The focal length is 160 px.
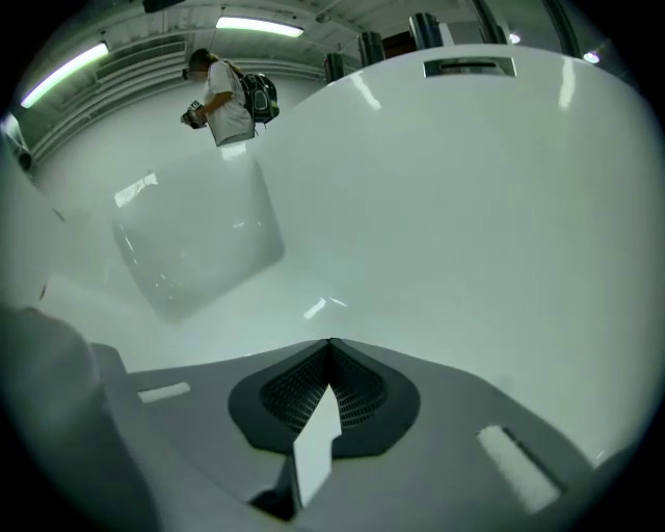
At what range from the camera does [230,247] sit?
1.708ft

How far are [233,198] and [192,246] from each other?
0.229m

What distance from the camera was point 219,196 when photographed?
48.0cm

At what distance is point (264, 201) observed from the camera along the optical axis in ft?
1.817

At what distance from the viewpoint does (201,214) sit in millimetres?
450

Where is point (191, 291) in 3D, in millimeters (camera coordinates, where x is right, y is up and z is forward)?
(-501, -99, 448)

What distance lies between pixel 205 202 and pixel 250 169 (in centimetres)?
21.4

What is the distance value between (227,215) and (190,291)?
30.8 cm

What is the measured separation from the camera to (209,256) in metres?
0.482

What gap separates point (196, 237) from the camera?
451 millimetres

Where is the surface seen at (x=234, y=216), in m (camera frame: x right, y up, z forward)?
(-0.364, 0.177, 0.520)

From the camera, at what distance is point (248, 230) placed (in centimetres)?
54.9

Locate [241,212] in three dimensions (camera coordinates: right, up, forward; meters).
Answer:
(-0.341, 0.195, 0.532)

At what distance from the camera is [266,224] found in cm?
55.5

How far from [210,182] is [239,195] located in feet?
0.402

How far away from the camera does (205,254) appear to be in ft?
1.554
